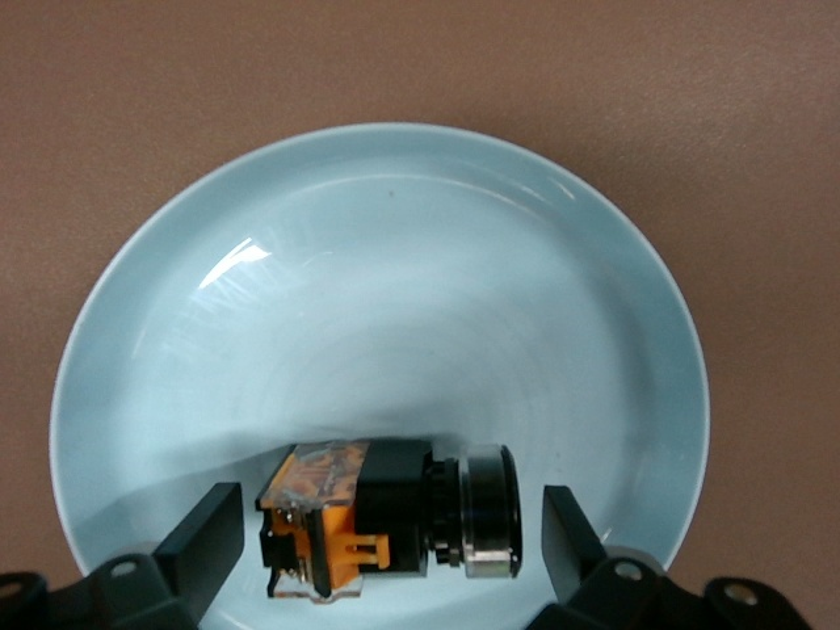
Q: How far above or below the gripper's pointing line is the light blue plate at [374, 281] in the wrist camera image?
A: 75 millimeters up
Q: How far into the scene is the light blue plate, counting from the camera?
A: 148 millimeters
Q: Sideways move to line up with the light blue plate, please.
A: 4 millimeters to the left
